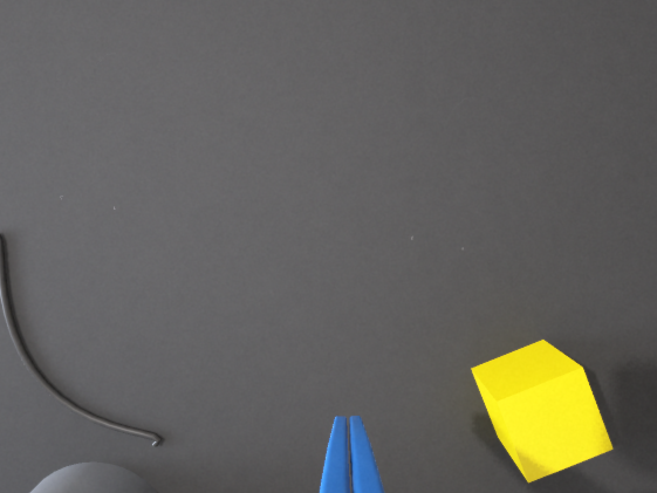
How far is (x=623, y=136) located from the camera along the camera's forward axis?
26.2 centimetres

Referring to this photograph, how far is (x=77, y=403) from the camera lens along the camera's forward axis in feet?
0.929

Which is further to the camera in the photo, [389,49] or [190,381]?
[190,381]

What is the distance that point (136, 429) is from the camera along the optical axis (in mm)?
282

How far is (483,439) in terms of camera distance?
0.282 metres

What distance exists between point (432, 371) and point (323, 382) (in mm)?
62

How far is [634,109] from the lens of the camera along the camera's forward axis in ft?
0.856

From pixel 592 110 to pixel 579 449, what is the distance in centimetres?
17.7

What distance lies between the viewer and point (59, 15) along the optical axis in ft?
0.853

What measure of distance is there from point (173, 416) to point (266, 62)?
204 millimetres

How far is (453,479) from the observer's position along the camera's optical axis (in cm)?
28.5

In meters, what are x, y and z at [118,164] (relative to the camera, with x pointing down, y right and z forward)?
(-0.045, -0.114, 0.268)

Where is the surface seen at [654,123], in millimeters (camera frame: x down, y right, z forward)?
(-68, 180, 261)

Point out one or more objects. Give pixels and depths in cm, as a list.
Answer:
- cube [542,409]: 23.4 cm

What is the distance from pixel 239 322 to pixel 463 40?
19.8 cm

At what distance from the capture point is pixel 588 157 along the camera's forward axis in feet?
0.866
